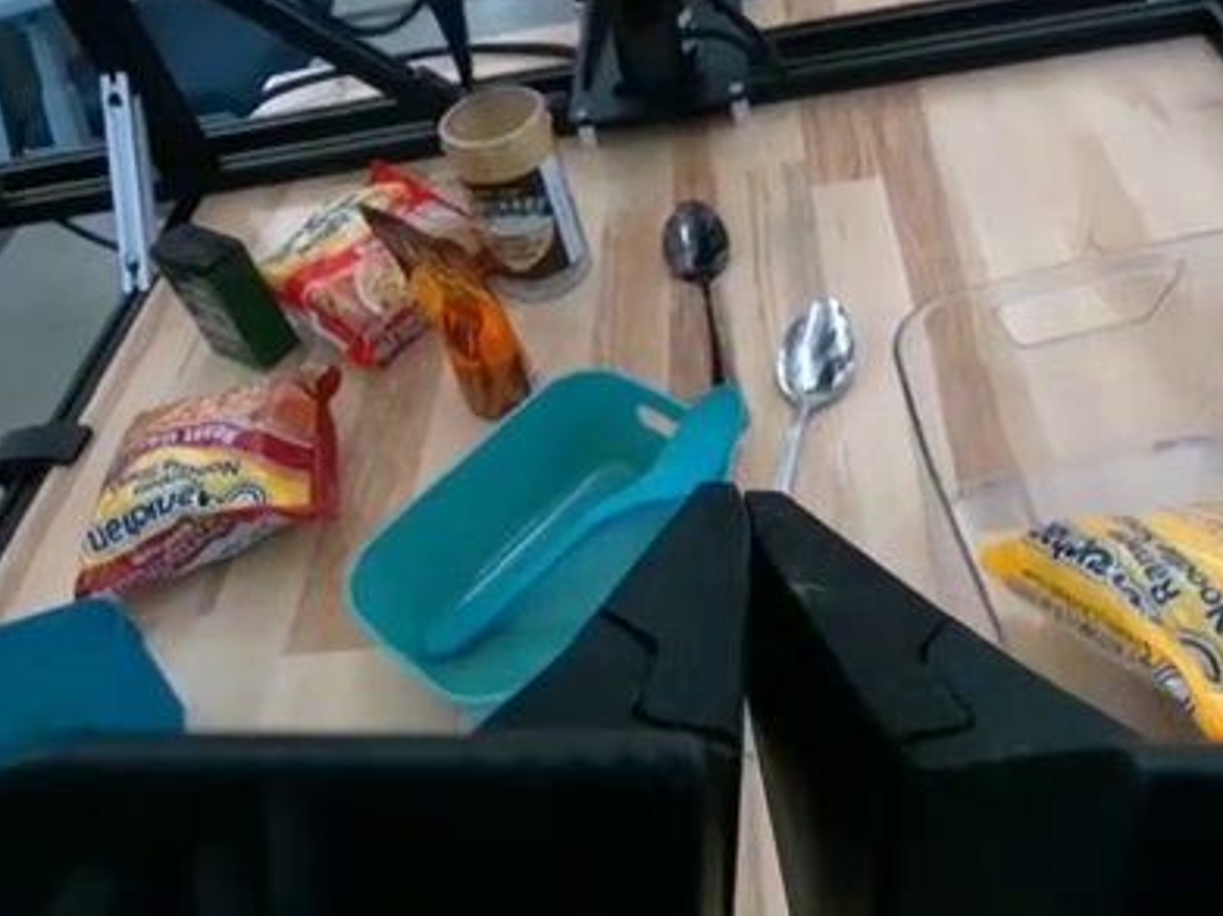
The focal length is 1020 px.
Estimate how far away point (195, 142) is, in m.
0.746
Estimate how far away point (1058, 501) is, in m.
0.438
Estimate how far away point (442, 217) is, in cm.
61.4
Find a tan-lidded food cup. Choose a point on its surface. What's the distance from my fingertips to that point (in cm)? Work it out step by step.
Where the fingertips would meet: at (749, 528), depth ≈ 10.9 cm
Tan-lidded food cup: at (502, 151), depth ≈ 53.8 cm
Forward = object depth - fingertip depth = 53.8 - 10.9 = 42.9 cm
Right of the fingertips ≈ -8.9 cm
Down from the fingertips ≈ -12.7 cm
Distance = sqrt(forward^2 + right^2 + down^2) = sqrt(42.9^2 + (-8.9)^2 + (-12.7)^2) = 45.6 cm
